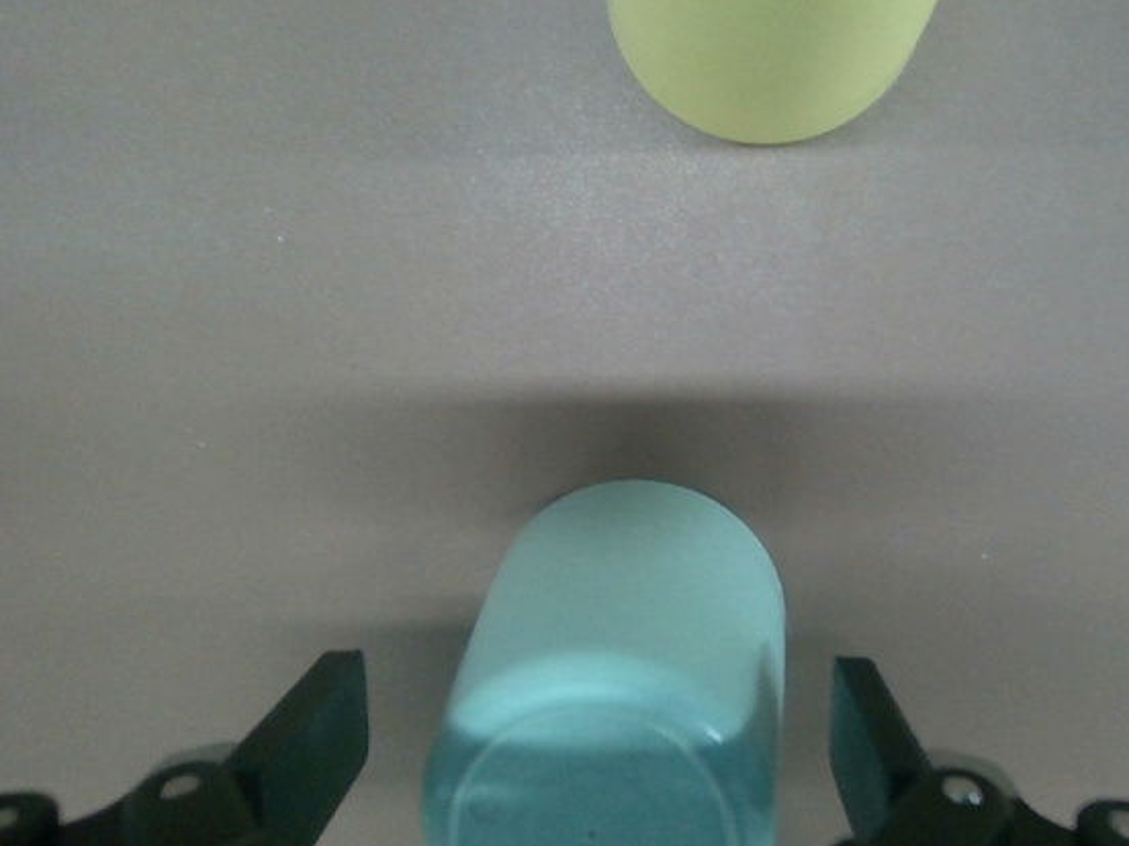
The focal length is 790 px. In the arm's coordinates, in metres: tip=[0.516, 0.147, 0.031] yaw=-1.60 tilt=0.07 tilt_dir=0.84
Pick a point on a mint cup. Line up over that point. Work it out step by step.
Mint cup: pixel (614, 683)
Spot straight below the gripper: (607, 677)
Gap right in the picture ~ 0.006 m
Gap up in the picture ~ 0.020 m
Picture right, in the arm's axes = (cos(yaw), sin(yaw)) = (cos(-1.60), sin(-1.60)) = (-0.029, -1.000)
Picture up, in the arm's axes = (-sin(yaw), cos(yaw)) = (1.000, -0.029)
Move = gap right * picture right + gap up * picture up = 0.006 * (-0.029, -1.000) + 0.020 * (1.000, -0.029) = (0.020, -0.007) m
Target = tip + move = (0.516, 0.147) + (0.020, -0.007) = (0.536, 0.140) m
Distance to move = sqrt(0.020**2 + (-0.007)**2) = 0.021 m
Lined up to begin with (within 0.02 m)? 0.021 >= 0.02, so no
